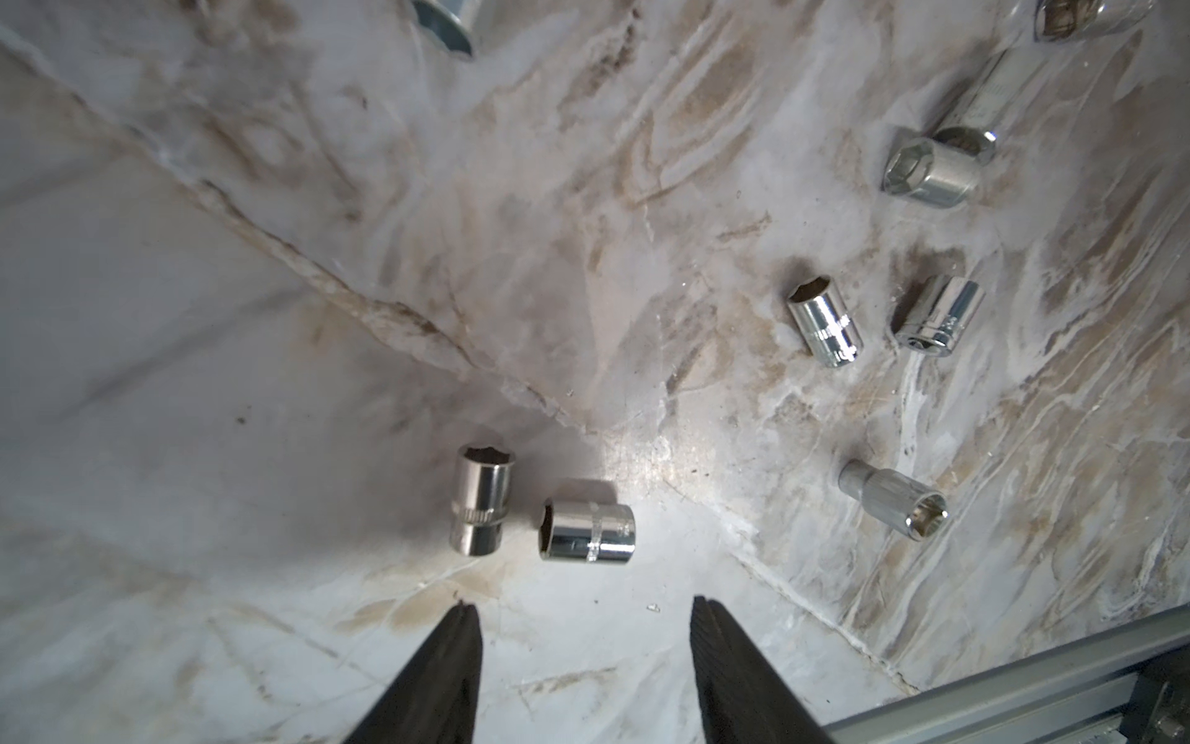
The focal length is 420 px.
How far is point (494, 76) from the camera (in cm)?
9.9
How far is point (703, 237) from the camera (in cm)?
12.1
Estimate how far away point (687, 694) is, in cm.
16.1
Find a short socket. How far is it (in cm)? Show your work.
Pixel: (828, 329)
Endpoints: (805, 283), (846, 363)
Size in the image = √((846 − 805)² + (363 − 283)²) = 90 px
Physical size ≈ 2.7 cm
Distance = focal length × physical size / size in the image = 420 × 2.7 / 90 = 12.6 cm
